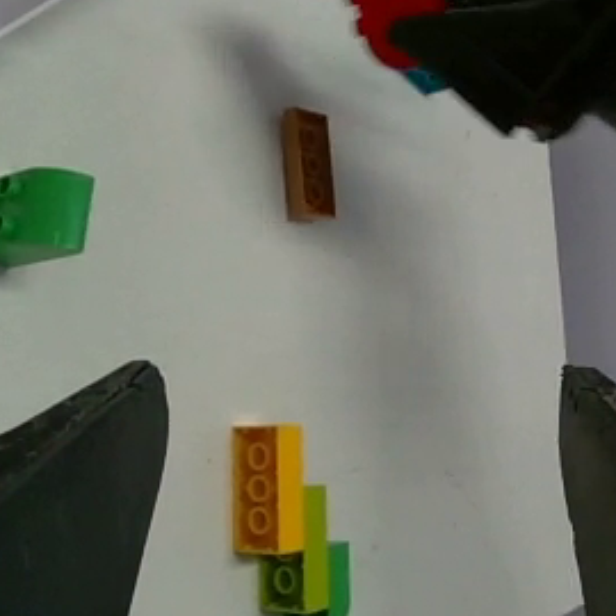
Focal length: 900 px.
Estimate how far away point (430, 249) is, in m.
0.66
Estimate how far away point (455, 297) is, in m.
0.68
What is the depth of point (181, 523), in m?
0.43
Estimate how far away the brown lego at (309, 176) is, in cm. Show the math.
True size ≈ 6.6 cm
Edges: (303, 109), (313, 221)
Apparent size = √((313 − 303)² + (221 − 109)²) = 112 px
Distance from the camera = focal length × true size / apparent size = 900 × 6.6 / 112 = 53.0 cm
